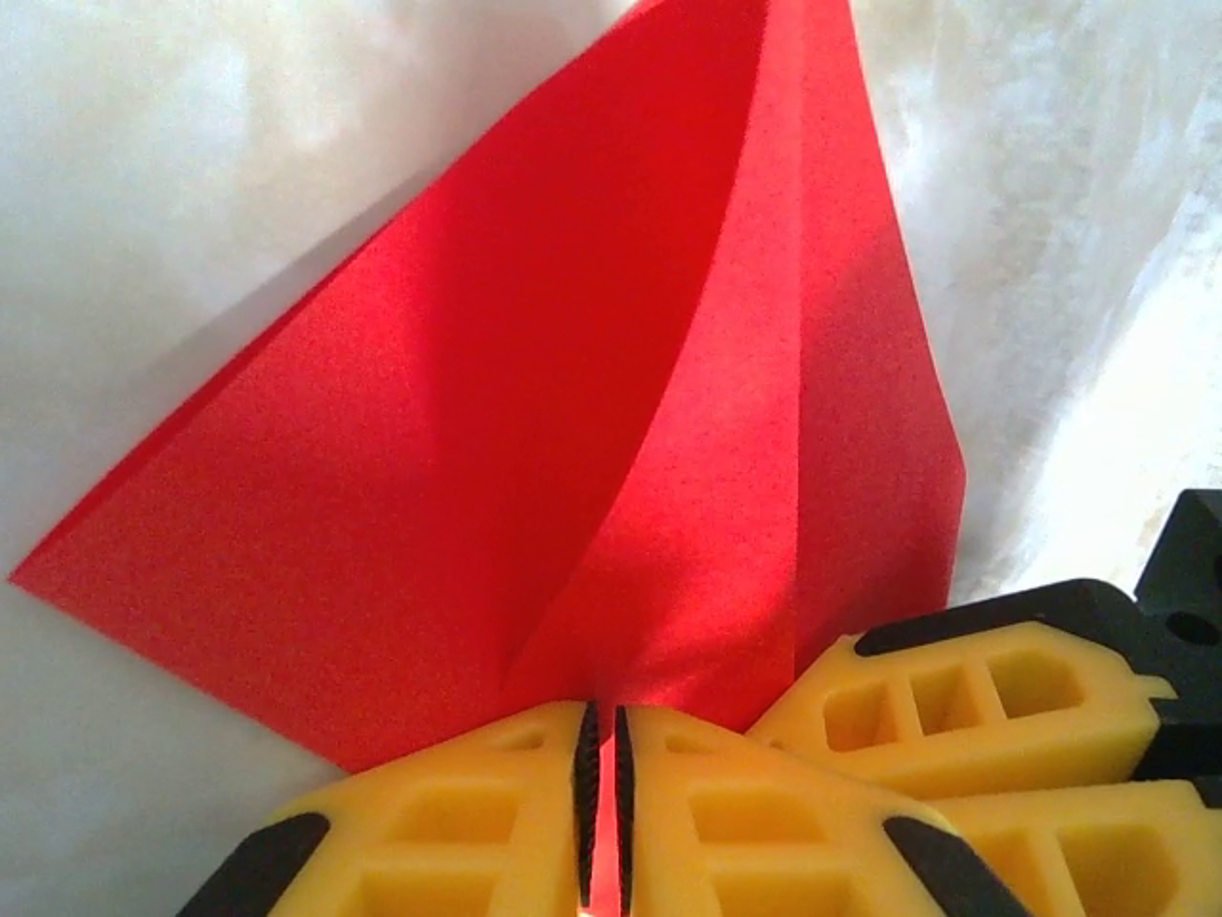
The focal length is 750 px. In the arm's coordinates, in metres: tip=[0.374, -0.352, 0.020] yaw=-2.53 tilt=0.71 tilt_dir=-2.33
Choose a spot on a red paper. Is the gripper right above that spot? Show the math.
Red paper: at (608, 409)
Where the gripper would land: (604, 739)
Offset right in the picture ≈ -0.001 m
Offset up in the picture ≈ 0.042 m
Picture right, in the arm's axes = (cos(yaw), sin(yaw)) = (cos(-2.53), sin(-2.53)) = (-0.819, -0.574)
Picture up, in the arm's axes = (-sin(yaw), cos(yaw)) = (0.574, -0.819)
Move = offset right · picture right + offset up · picture up = -0.001 · (-0.819, -0.574) + 0.042 · (0.574, -0.819) = (0.025, -0.034) m
Target = tip + move = (0.374, -0.352) + (0.025, -0.034) = (0.399, -0.386) m
Length of the move = √(0.025² + (-0.034)²) = 0.042 m
Lined up (within 0.02 m)? 0.042 ≥ 0.02, so no
